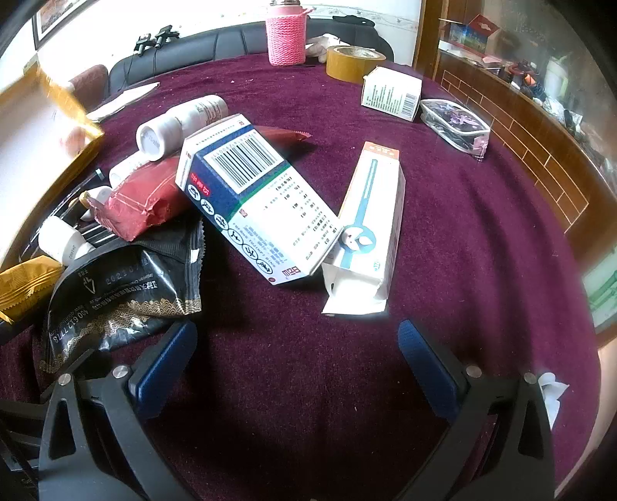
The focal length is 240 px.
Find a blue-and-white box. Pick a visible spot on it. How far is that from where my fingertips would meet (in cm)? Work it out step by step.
Where the fingertips would meet: pixel (298, 318), depth ≈ 12.9 cm
Blue-and-white box: pixel (251, 200), depth ≈ 8.9 cm
Forward = object depth − fingertip depth = 8.9 − 12.9 = -4.0 cm
Right of the fingertips ≈ -1.9 cm
Down from the fingertips ≈ -5.7 cm
Distance = √(forward² + right² + down²) = √((-4.0)² + (-1.9)² + (-5.7)²) = 7.2 cm
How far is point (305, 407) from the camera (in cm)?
8.9
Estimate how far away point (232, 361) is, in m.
0.10
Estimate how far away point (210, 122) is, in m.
0.16
